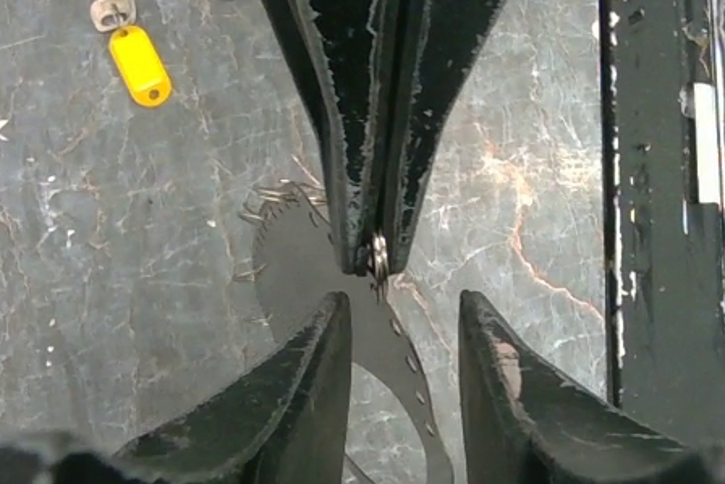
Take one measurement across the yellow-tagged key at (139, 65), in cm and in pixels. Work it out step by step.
Actual span ≈ 4.8 cm
Opposite edges: (121, 28), (159, 104)
Apparent span = √((159 − 121)² + (104 − 28)²) = 85 px
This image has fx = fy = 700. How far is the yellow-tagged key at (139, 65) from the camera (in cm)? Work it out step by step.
Distance = focal length × actual span ÷ apparent span = 700 × 4.8 ÷ 85 = 39.5 cm
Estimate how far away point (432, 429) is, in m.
0.36
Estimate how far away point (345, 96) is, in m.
0.11
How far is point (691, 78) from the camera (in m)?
0.40
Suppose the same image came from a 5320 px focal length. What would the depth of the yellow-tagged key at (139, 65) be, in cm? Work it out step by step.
Distance = focal length × actual span ÷ apparent span = 5320 × 4.8 ÷ 85 = 300.4 cm
